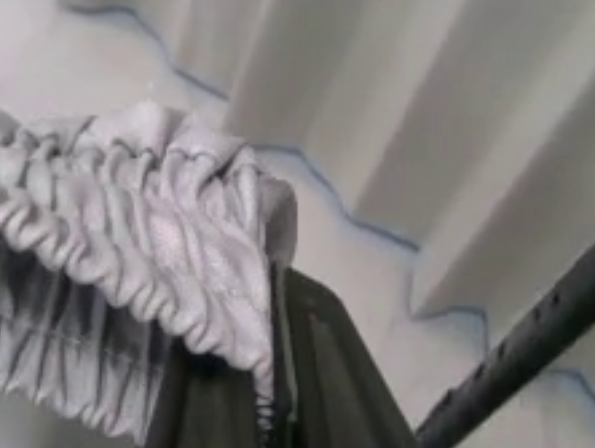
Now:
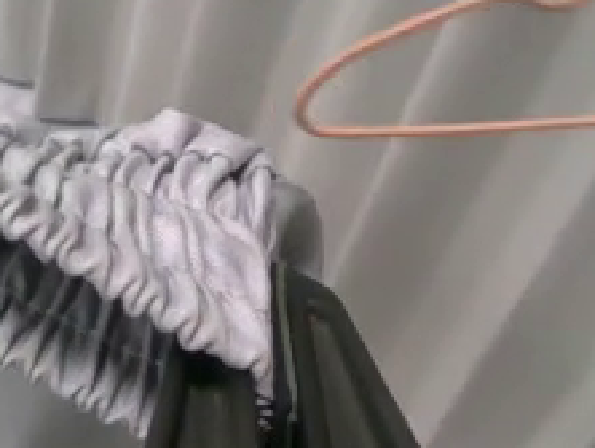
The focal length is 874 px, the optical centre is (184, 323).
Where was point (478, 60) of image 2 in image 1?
out of view
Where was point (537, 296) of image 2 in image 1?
[451, 49]
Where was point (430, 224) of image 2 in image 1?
out of view
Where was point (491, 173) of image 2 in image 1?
out of view
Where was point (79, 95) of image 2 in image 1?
out of view
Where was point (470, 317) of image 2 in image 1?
[387, 80]
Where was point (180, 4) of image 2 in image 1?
out of view
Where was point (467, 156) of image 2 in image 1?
out of view
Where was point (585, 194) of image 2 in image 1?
out of view
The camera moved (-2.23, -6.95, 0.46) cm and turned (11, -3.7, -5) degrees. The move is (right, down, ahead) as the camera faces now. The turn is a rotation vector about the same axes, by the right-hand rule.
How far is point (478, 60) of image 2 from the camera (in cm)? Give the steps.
In image 1: out of view, so can't triangulate
Depth: about 110.7 cm
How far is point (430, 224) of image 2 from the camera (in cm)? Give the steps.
In image 1: out of view, so can't triangulate
Depth: about 127.2 cm
